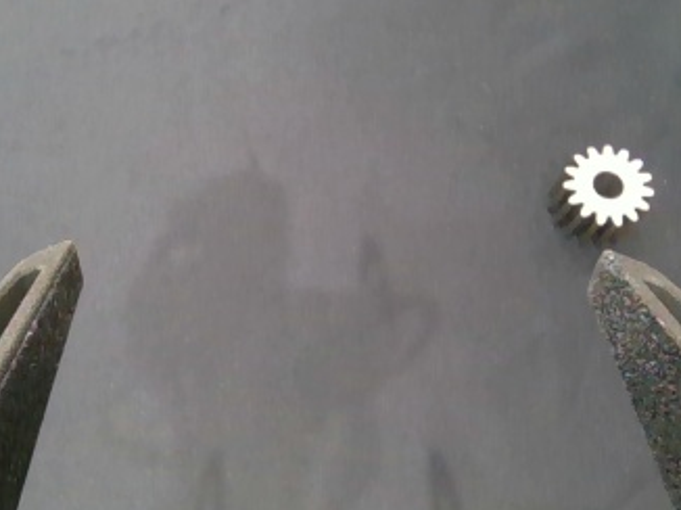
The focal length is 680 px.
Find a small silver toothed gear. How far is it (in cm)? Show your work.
Location: (602, 193)
Edges: (565, 170), (638, 219)
Size in the image = √((638 - 565)² + (219 - 170)²) = 88 px
Real size ≈ 4.1 cm
Depth = focal length × real size / size in the image = 680 × 4.1 / 88 = 31.7 cm
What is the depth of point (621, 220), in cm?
34.6
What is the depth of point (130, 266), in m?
0.351
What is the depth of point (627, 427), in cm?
31.7
